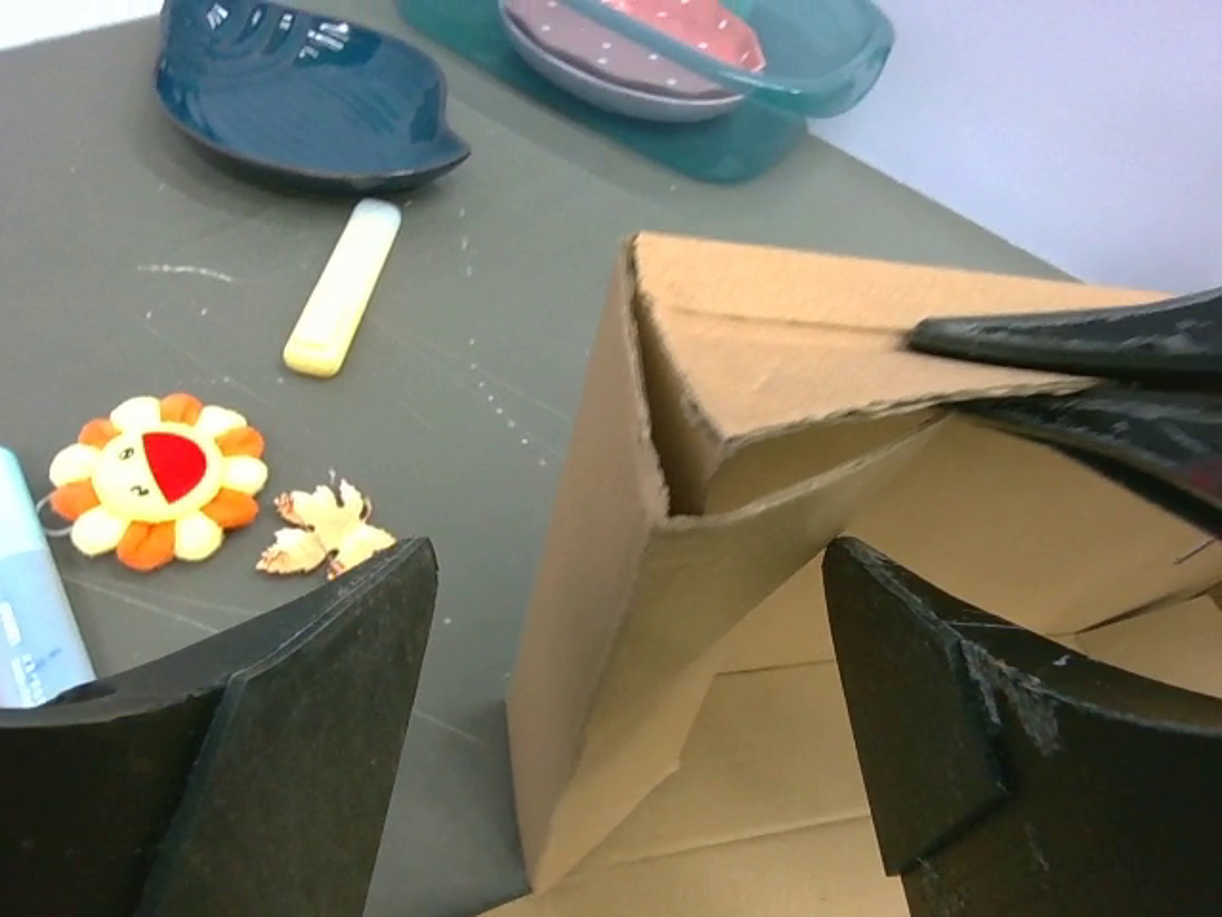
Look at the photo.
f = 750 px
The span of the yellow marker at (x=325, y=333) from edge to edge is 23 mm.
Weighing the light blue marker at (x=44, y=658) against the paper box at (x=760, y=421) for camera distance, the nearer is the paper box.
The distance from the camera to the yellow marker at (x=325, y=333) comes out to 320 mm.
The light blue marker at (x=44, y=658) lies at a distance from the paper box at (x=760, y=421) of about 230 mm.
